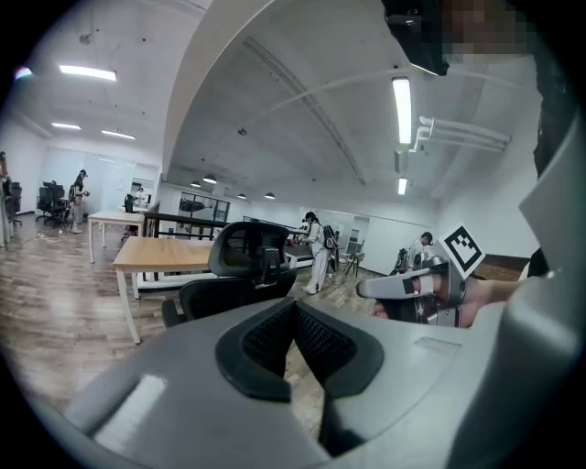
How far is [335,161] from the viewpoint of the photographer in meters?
4.185

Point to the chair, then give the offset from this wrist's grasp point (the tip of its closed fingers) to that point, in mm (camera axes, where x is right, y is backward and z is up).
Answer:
(244, 267), offset (-168, -331, -62)

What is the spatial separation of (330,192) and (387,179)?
2.476 m

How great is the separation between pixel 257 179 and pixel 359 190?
185.77 inches

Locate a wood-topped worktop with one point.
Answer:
[159, 252]

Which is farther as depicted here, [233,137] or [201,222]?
[233,137]

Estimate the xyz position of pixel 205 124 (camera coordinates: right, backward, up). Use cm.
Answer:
(-244.3, -289.8, 304.6)

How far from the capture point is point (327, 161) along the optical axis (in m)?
4.333

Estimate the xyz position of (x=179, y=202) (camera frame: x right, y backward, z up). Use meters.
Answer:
(-5.828, -5.842, 1.519)

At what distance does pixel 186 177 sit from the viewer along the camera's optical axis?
584.9cm

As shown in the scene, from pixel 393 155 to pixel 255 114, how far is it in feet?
11.801

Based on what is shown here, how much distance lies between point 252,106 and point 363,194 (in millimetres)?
4994

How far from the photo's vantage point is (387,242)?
15.552ft

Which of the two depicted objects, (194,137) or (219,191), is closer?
(194,137)

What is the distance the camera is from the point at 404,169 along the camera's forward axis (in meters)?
2.287

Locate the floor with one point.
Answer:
[54, 320]

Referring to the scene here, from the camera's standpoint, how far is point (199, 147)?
410.2cm

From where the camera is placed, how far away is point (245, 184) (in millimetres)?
6454

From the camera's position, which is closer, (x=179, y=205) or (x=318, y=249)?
(x=318, y=249)

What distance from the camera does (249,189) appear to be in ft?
21.359
